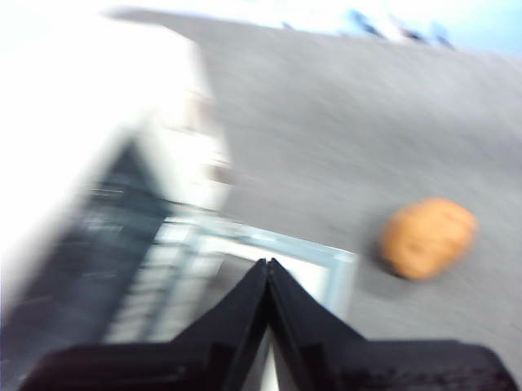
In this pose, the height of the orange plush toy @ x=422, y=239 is six centimetres.
